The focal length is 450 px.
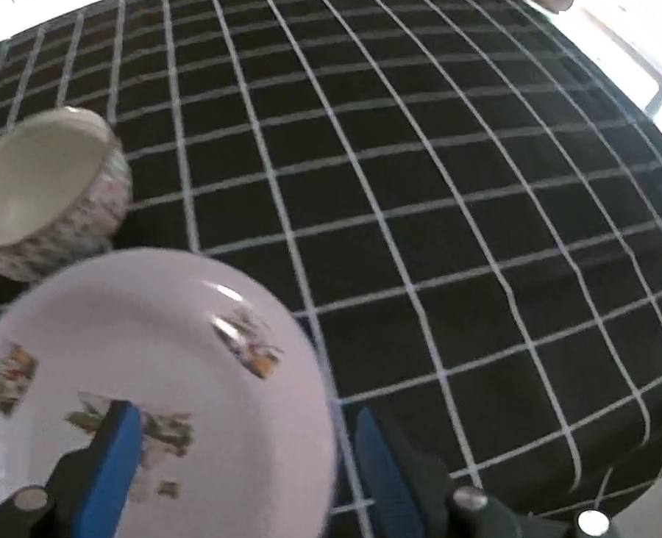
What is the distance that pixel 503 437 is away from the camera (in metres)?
0.187

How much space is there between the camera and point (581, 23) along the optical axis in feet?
4.361

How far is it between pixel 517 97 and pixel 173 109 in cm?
26.4

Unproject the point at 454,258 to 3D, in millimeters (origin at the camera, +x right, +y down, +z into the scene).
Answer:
(67, -6, 238)

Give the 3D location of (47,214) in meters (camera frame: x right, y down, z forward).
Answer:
(-0.170, -0.035, 0.233)

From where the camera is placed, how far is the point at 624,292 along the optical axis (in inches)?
9.00

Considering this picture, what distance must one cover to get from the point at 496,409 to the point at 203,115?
0.860ft

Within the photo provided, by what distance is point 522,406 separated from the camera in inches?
7.68

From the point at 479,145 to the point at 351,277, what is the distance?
0.451ft

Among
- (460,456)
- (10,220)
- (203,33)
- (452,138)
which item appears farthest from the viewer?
(203,33)

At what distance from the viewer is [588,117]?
31.1 cm

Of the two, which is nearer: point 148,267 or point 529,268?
point 148,267

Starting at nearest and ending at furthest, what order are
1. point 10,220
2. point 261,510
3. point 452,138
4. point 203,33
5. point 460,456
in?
point 261,510
point 460,456
point 10,220
point 452,138
point 203,33

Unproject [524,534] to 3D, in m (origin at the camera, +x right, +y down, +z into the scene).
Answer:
(0.040, 0.050, 0.071)

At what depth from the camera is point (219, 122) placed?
0.293 meters

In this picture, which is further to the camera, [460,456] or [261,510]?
[460,456]

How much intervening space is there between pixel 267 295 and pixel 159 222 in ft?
0.342

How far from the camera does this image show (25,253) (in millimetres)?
178

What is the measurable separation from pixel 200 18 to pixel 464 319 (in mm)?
366

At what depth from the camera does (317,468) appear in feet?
0.491

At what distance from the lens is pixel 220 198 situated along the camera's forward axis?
257 millimetres

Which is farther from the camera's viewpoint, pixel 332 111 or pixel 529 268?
pixel 332 111

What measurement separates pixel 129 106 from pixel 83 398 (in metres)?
0.230
